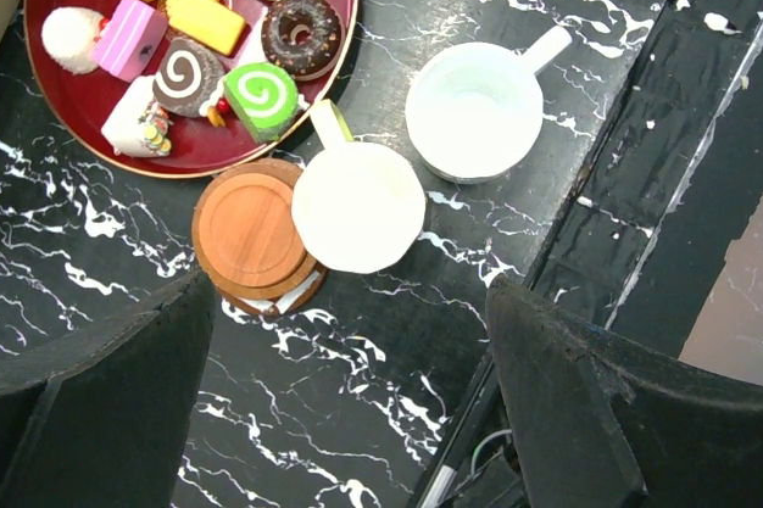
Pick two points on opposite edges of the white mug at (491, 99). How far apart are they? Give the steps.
Actual size ≈ 8.4 cm
Opposite edges: (481, 43), (505, 171)
Apparent size = √((505 − 481)² + (171 − 43)²) = 130 px
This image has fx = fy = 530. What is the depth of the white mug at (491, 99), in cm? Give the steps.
Depth = focal length × actual size ÷ apparent size = 530 × 8.4 ÷ 130 = 34.2 cm
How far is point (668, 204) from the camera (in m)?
0.402
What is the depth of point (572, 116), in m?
0.414
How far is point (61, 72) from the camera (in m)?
0.478
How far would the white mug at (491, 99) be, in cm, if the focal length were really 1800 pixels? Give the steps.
Depth = focal length × actual size ÷ apparent size = 1800 × 8.4 ÷ 130 = 116.3 cm
